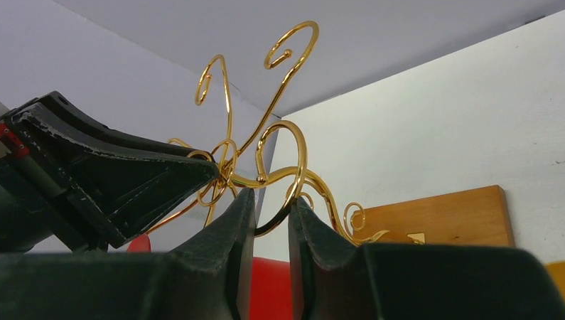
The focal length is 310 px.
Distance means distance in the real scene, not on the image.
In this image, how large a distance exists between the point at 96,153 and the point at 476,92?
47.5 cm

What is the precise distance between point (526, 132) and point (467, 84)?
116 millimetres

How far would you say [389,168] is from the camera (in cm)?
51.0

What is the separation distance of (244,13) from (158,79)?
272 mm

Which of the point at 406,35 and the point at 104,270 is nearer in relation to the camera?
the point at 104,270

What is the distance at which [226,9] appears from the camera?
1.682 ft

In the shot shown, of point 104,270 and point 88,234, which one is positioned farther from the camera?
point 88,234

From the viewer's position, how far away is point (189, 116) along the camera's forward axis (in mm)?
705

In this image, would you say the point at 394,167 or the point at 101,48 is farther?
the point at 101,48

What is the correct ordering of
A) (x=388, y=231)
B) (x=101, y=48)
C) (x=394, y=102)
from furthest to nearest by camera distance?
(x=101, y=48)
(x=394, y=102)
(x=388, y=231)

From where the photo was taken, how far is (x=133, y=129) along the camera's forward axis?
0.627 meters

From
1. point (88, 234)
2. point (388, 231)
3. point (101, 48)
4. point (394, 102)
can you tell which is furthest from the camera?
point (101, 48)

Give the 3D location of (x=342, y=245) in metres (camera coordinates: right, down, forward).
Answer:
(0.016, 0.023, 0.084)

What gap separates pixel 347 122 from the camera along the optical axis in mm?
631

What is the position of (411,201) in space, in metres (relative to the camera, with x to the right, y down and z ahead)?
(0.182, 0.059, 0.437)

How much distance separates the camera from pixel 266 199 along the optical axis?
0.763 meters

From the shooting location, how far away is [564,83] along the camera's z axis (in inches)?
14.14

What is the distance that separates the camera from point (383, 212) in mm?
467

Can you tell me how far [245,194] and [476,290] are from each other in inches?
4.39

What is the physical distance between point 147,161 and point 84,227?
5.3 centimetres

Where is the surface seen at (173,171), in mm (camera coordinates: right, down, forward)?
(-74, 7, 208)

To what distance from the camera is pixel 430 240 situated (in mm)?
397

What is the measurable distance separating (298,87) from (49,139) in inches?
22.70
